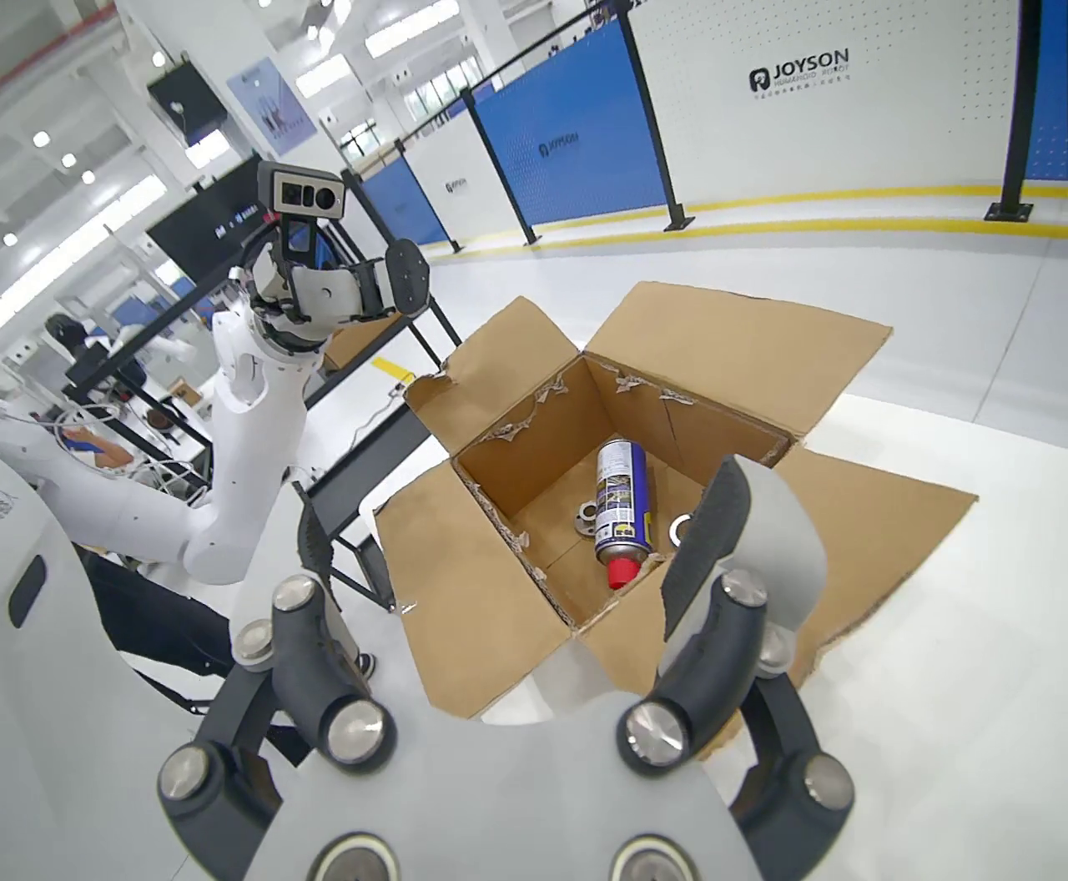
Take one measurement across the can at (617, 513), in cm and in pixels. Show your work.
Physical span ≈ 6.4 cm
Edges: (595, 515), (650, 512)
Span in pixels = √((650 − 595)² + (515 − 512)²) = 55 px
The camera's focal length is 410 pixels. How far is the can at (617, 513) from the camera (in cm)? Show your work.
Depth = focal length × physical span ÷ span in pixels = 410 × 6.4 ÷ 55 = 47.7 cm
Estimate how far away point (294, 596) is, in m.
0.079
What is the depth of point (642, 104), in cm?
202.4
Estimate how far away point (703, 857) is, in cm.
4.9
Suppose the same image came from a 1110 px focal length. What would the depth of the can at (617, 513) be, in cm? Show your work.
Depth = focal length × physical span ÷ span in pixels = 1110 × 6.4 ÷ 55 = 129.2 cm
